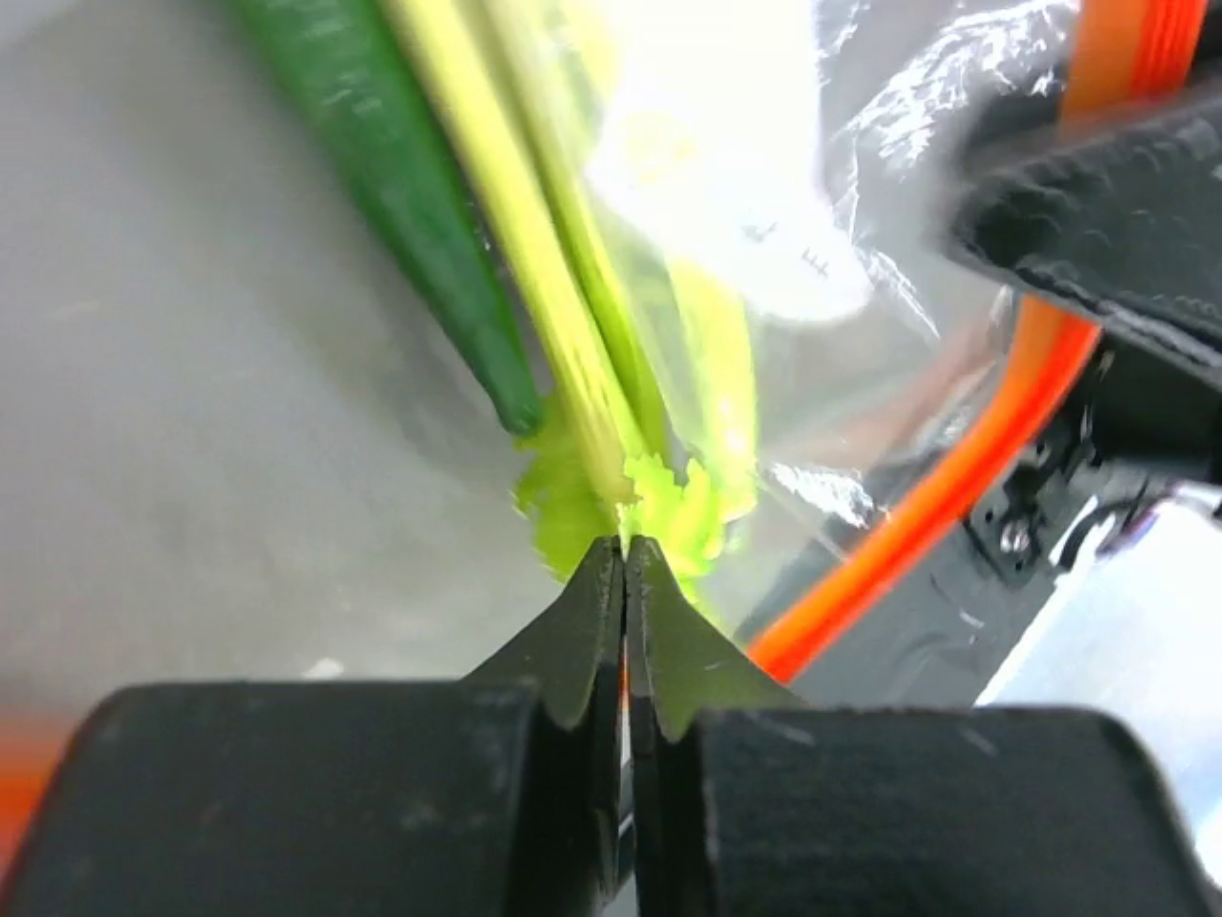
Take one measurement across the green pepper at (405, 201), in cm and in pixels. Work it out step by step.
Real span ≈ 2.6 cm
Edge pixels: (370, 223), (459, 170)
Apparent span = √((459 − 370)² + (223 − 170)²) = 104 px
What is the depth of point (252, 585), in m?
0.204
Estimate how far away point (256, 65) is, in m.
0.175
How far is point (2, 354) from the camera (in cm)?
16.6
